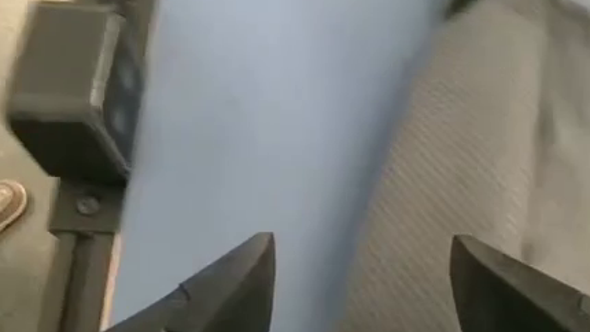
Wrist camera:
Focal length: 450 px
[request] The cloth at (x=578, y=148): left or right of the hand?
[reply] Right.
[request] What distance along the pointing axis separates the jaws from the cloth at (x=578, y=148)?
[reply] 12.0 centimetres.
